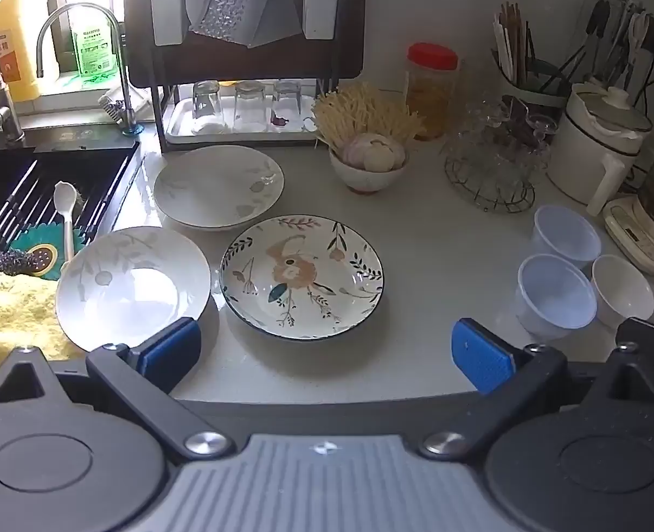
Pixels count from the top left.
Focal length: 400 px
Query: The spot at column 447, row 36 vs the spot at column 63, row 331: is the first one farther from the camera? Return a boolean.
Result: true
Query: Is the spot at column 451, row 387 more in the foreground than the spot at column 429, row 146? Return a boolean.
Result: true
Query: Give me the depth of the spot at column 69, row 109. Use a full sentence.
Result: Relative to the camera, the spot at column 69, row 109 sits at a depth of 71.1 cm.
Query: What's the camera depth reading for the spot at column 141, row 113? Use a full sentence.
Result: The depth of the spot at column 141, row 113 is 68.9 cm.
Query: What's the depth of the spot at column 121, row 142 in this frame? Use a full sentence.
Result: The estimated depth of the spot at column 121, row 142 from the camera is 64.4 cm.
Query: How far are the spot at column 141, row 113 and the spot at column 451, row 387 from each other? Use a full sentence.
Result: The estimated distance from the spot at column 451, row 387 to the spot at column 141, row 113 is 70.5 cm.
